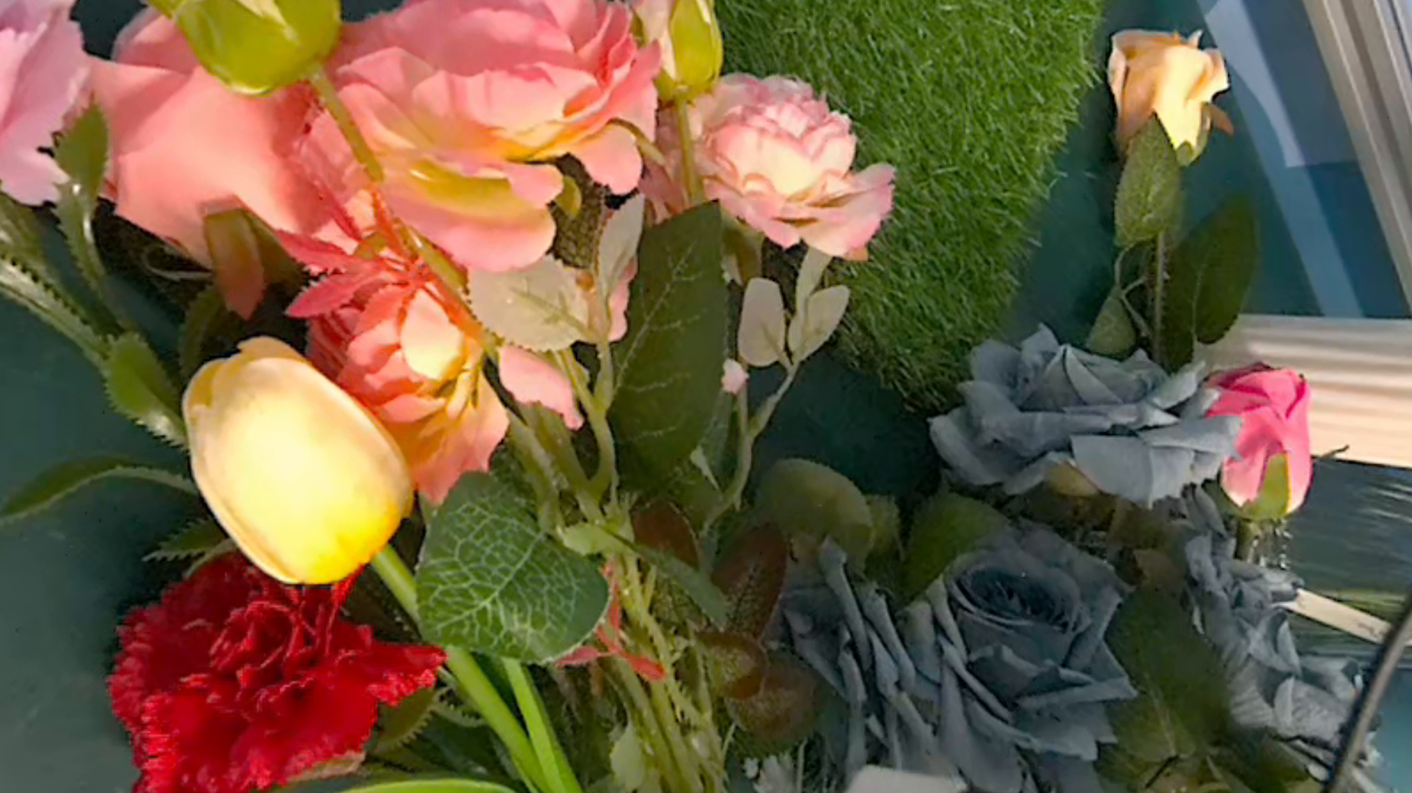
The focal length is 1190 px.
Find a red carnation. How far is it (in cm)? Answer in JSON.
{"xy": [240, 689], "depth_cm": 22.2}
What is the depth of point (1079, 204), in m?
0.50
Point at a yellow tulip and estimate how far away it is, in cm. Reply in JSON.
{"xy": [289, 461], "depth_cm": 20.3}
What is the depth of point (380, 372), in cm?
21.8
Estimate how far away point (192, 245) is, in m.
0.22
